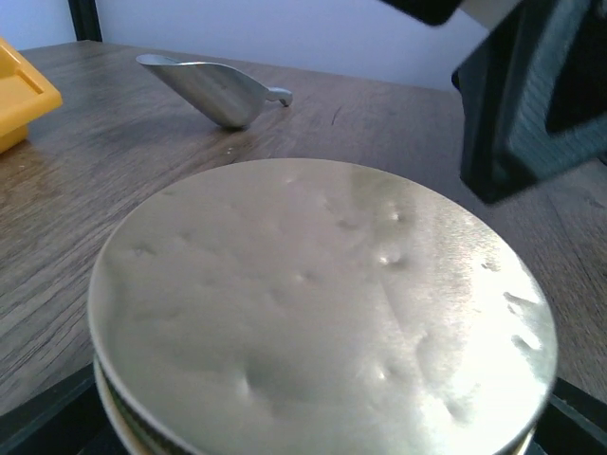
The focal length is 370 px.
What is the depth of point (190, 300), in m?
0.062
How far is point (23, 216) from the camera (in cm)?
19.0
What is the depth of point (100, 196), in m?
0.213
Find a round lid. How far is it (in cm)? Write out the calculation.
Location: (285, 307)
Opposite edges: (89, 307), (548, 307)
Span in pixels = 548 − 89 = 459 px
Actual span ≈ 7.9 cm
Distance = focal length × actual span ÷ span in pixels = 370 × 7.9 ÷ 459 = 6.4 cm
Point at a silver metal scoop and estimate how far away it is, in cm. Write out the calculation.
Location: (220, 90)
Opposite edges: (137, 59), (261, 111)
Span in pixels = √((261 − 137)² + (111 − 59)²) = 134 px
Actual span ≈ 10.1 cm
Distance = focal length × actual span ÷ span in pixels = 370 × 10.1 ÷ 134 = 27.9 cm
